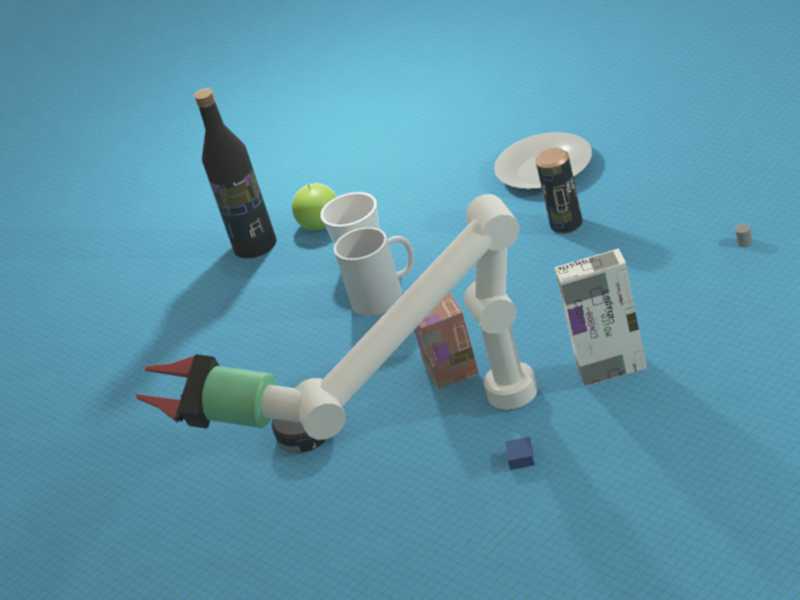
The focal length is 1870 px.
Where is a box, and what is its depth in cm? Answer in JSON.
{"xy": [446, 344], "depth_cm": 268.5}
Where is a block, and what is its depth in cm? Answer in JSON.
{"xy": [520, 453], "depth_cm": 254.5}
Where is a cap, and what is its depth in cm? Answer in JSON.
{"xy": [743, 235], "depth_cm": 281.2}
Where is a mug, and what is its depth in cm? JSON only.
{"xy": [371, 269], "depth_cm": 285.8}
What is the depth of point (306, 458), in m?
2.670
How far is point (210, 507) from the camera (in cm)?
263.4
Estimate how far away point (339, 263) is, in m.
2.875
